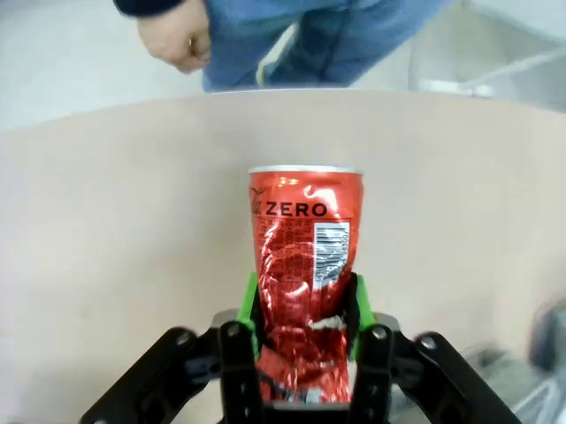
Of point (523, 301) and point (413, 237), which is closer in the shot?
point (413, 237)

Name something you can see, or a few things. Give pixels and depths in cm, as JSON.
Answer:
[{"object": "red can", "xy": [304, 257], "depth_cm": 12.6}]

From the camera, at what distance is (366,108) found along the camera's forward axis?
10.23 inches

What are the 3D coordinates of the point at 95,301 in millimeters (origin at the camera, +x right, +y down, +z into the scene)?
(-159, 72, 234)

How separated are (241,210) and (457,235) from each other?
0.212 meters

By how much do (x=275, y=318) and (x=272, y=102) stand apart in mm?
177

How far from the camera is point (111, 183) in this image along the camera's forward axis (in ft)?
0.753

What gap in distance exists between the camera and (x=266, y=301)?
13.1 cm

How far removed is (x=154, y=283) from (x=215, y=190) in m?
0.091

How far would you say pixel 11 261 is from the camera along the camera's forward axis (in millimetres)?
215

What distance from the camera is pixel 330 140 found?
257 millimetres

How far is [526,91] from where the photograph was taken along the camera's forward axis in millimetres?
1308

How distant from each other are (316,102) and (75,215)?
0.721ft

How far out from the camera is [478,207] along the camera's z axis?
29.1 cm

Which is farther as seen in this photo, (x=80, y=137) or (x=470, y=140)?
(x=470, y=140)

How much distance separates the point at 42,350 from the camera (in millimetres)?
225

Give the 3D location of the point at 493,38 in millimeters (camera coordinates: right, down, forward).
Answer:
(1121, -952, 1256)

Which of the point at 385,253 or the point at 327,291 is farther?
the point at 385,253
